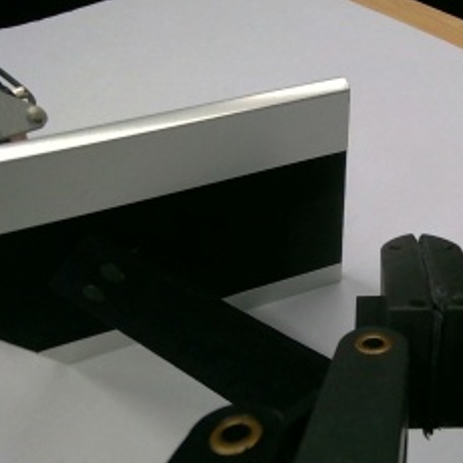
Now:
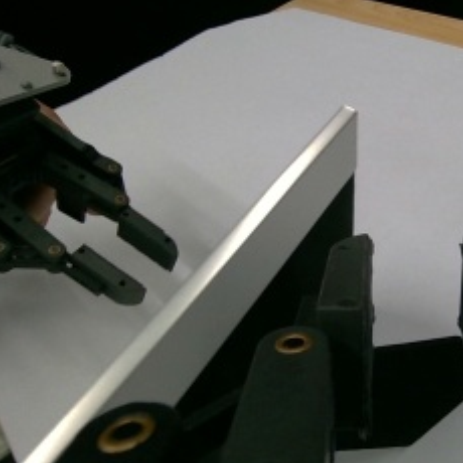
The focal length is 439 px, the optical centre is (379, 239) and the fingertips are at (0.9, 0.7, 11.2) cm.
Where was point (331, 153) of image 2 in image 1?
[302, 111]
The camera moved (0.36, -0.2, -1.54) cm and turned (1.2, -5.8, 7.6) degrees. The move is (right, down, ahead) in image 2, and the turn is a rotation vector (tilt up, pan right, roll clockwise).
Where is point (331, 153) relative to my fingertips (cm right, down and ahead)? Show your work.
Match in image 1: (302, 111)
Lens distortion: too large to triangulate
Depth by eye ≈ 15.0 cm
Right of the camera = (x - centre x) * depth / focal length = (331 - 379) * 15.0 / 439 = -1.6 cm
Down from the camera = (y - centre y) * depth / focal length = (153 - 239) * 15.0 / 439 = -2.9 cm
Offset = (right, down, depth) - fingertips = (-1.6, -2.9, 15.0) - (0.9, 0.7, 11.2) = (-2.5, -3.6, 3.8) cm
Would closing now pinch that exact spot? no
